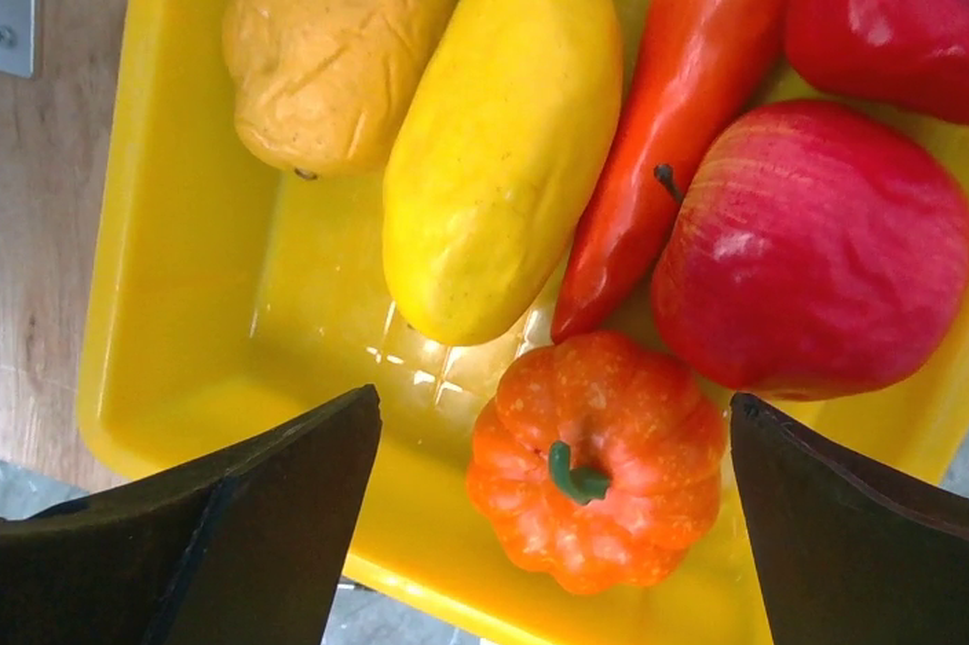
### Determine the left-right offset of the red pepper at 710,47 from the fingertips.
Right 1.6in.

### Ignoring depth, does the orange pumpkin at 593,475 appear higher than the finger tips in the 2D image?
No.

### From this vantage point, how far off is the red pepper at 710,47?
6.2in.

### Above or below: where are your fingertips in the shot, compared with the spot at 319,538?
Above.

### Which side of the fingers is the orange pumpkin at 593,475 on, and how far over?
Right 0.4in.

